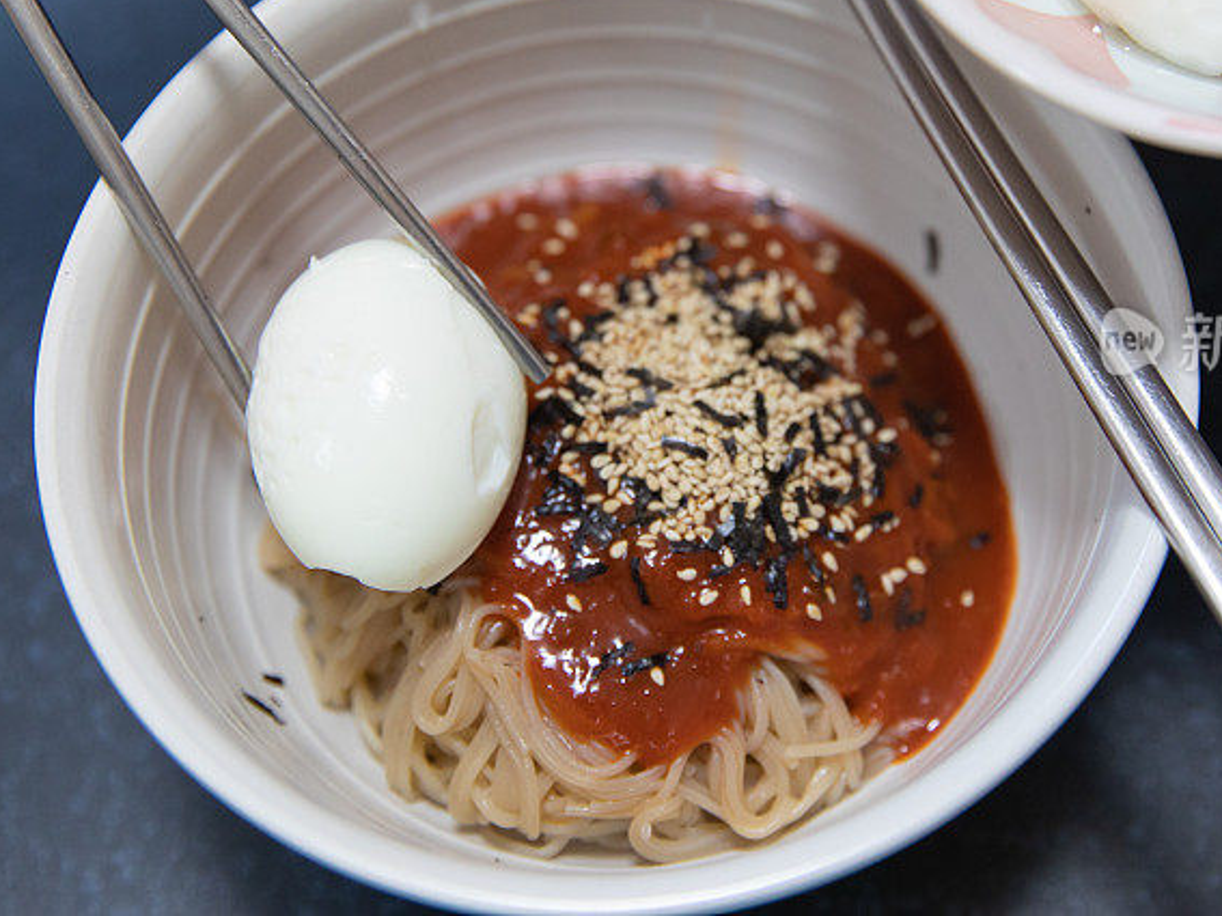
distance camera to the white rim of bowl seen at x=354, y=841 = 30 centimeters
estimated width of the red chili sauce = 9 centimeters
the red chili sauce depth estimate = 35 centimeters
